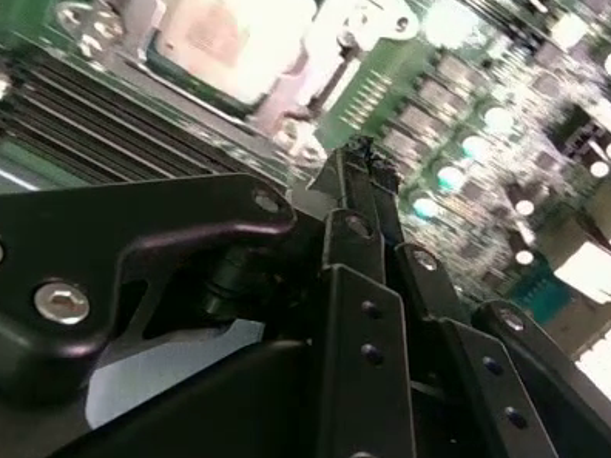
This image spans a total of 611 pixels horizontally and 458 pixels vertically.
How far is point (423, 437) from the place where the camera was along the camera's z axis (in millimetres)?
84

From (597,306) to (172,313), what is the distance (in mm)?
176

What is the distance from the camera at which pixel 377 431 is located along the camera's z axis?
2.78 inches

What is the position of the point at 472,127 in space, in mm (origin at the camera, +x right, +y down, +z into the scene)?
(59, -36, 215)

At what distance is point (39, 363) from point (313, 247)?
60 millimetres

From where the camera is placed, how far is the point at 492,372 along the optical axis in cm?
9.3

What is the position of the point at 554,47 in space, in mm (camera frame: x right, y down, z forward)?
(75, -55, 182)

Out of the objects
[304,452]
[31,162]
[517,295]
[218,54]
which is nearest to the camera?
[304,452]

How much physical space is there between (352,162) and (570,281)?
0.10 meters

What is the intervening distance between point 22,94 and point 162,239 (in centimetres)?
15.2

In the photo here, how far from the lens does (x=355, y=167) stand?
0.501 feet

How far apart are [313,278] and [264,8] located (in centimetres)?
11.5

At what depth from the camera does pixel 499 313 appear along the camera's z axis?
118mm

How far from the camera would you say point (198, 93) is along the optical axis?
211 mm

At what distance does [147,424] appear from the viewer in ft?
0.22

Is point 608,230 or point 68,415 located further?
point 608,230

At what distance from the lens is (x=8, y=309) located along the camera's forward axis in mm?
67

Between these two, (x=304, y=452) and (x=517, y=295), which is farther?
(x=517, y=295)

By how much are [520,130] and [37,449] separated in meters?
0.19

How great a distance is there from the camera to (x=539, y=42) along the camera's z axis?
184mm

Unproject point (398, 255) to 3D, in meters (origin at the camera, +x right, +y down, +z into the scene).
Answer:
(0.019, 0.005, 0.125)

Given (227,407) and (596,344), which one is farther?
(596,344)

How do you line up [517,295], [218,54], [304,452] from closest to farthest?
[304,452]
[218,54]
[517,295]
